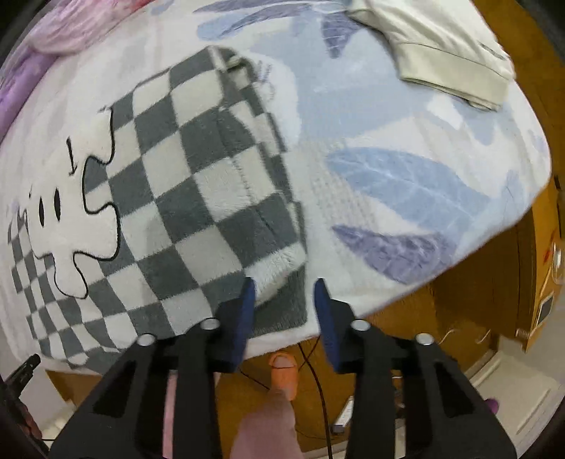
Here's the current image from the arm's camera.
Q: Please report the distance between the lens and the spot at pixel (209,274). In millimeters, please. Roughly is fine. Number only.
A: 210
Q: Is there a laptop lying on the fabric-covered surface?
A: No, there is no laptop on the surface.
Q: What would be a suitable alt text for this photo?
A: A black gripper reaches toward a folded checkered cloth on a surface covered with leaf-patterned fabric.
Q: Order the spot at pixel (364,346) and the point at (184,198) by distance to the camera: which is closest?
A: spot at pixel (364,346)
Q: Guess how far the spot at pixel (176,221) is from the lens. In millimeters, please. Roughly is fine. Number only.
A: 208
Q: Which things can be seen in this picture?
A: There is a grey and white checked cloth with a cartoon face, a leaf-print cover, other pieces of fabric, black gripper fingers, a cable, and a person's foot in orange footwear.
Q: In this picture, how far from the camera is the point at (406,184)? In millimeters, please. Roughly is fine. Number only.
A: 236
